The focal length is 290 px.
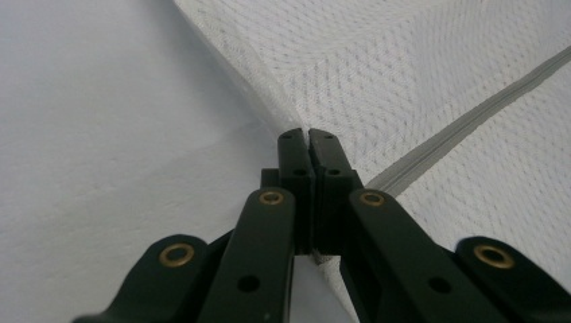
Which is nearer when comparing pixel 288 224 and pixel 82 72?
pixel 288 224

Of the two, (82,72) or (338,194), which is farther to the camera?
(82,72)

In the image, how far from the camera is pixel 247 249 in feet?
0.20

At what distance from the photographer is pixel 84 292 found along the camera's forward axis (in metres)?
0.10

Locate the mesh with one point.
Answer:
(404,61)

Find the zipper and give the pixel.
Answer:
[477, 117]

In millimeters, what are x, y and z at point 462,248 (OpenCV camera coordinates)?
(38, 19, 63)

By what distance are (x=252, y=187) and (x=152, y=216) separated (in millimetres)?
40

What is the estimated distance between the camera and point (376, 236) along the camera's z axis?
65 mm

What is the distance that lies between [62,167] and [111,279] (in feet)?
0.15

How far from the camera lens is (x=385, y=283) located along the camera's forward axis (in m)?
0.06

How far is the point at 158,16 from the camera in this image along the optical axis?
0.14 meters

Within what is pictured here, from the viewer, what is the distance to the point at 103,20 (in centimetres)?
13.0

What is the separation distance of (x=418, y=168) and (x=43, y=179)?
0.17 m

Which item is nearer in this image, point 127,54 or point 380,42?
point 127,54

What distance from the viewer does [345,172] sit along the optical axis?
0.09 metres

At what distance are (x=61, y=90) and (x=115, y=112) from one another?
0.02m

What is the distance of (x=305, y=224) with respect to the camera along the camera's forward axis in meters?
0.09

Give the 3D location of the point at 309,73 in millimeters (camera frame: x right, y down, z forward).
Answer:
(13, -47, 157)
